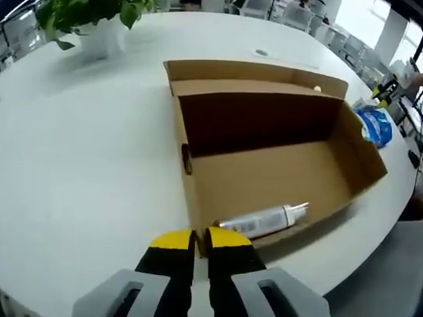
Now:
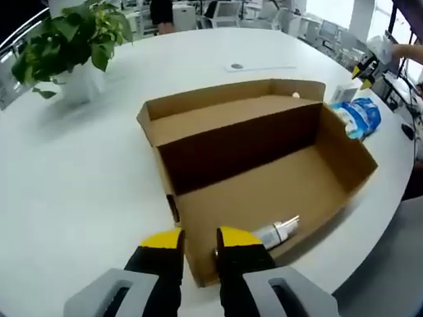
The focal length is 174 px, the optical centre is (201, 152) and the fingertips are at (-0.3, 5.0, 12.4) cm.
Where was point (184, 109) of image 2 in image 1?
[206, 76]
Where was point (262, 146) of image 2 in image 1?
[279, 127]
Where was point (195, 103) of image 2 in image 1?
[218, 73]
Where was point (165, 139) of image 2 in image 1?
[187, 92]
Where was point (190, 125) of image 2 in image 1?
[212, 87]
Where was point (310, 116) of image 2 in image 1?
[329, 111]
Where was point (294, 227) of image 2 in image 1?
[302, 213]
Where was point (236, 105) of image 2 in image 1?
[258, 83]
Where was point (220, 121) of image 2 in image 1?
[245, 88]
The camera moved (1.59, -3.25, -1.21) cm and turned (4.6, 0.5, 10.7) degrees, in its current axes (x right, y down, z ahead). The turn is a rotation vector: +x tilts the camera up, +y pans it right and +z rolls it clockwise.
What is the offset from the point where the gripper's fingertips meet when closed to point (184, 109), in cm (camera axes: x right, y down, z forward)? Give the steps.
Same point in image 1: (206, 76)
Lens distortion: too large to triangulate
Estimated depth ≈ 34.1 cm
Right of the camera = (x - centre x) × depth / focal length = (184 - 201) × 34.1 / 174 = -3.3 cm
Down from the camera = (y - centre y) × depth / focal length = (109 - 152) × 34.1 / 174 = -8.4 cm
Offset = (right, down, depth) - fingertips = (-3.3, -8.4, 34.1) - (-0.3, 5.0, 12.4) = (-3.0, -13.4, 21.7) cm
Between the fingers? no
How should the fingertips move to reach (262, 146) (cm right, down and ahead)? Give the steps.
Same point in image 1: (279, 127)
Lens distortion: too large to triangulate
Estimated depth ≈ 26.4 cm
Right of the camera ≈ 9.7 cm
Down from the camera ≈ -0.9 cm
Offset = (right, down, depth) - fingertips = (9.7, -0.9, 26.4) - (-0.3, 5.0, 12.4) = (10.0, -5.9, 14.0) cm
Between the fingers? no
